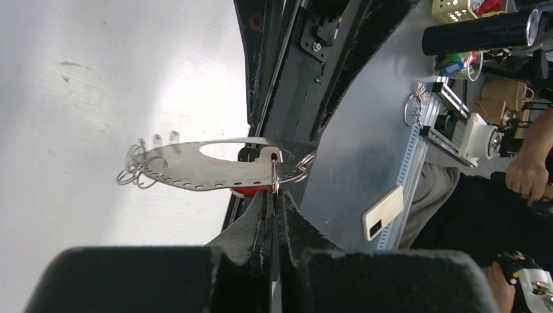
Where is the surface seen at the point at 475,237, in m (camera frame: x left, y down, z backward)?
(-0.632, 0.257, -0.902)

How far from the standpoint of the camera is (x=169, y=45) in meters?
0.353

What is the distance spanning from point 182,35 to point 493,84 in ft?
11.900

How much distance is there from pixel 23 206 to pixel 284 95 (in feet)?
1.182

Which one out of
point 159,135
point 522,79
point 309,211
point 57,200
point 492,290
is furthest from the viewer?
point 522,79

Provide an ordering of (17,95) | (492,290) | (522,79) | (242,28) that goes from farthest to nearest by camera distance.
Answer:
(522,79) → (492,290) → (17,95) → (242,28)

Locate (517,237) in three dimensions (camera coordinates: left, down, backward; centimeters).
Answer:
(-70.4, 23.7, -82.4)

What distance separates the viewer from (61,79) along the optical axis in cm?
29.4

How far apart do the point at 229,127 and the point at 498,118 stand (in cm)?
355.8

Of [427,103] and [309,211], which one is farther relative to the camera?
[427,103]

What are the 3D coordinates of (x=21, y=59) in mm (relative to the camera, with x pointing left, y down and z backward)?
(241, -91, -274)

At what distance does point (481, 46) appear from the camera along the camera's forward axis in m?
0.634

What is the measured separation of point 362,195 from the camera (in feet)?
2.183

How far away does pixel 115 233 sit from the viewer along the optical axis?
0.350 m

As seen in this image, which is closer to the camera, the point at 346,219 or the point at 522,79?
the point at 346,219

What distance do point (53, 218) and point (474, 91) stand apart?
3.678 metres

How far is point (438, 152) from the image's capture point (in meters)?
0.901

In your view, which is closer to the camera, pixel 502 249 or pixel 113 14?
pixel 113 14

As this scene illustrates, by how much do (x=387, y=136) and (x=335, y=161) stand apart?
18.7 centimetres

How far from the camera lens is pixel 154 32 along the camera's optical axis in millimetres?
340

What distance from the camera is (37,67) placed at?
0.923 ft

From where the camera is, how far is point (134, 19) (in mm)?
326

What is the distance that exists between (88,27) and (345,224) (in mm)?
568
